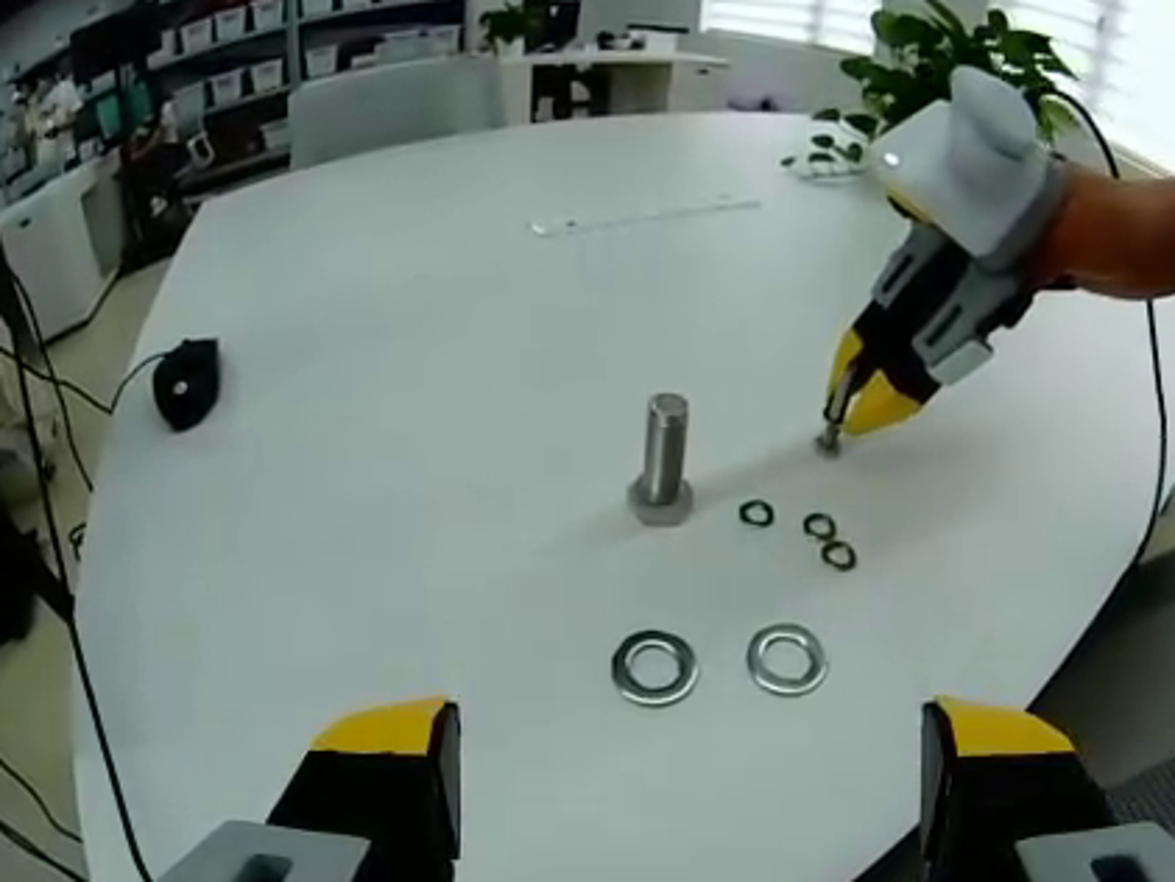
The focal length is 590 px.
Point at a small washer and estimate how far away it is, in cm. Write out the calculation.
Position in the image: (648, 640)
Edges: (612, 668), (696, 668)
Apparent span = 696 − 612 = 84 px
True span ≈ 3.6 cm
Distance = focal length × true span ÷ apparent span = 590 × 3.6 ÷ 84 = 25.3 cm
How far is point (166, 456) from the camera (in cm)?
30.1
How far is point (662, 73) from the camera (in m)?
2.455
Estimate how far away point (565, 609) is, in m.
0.260
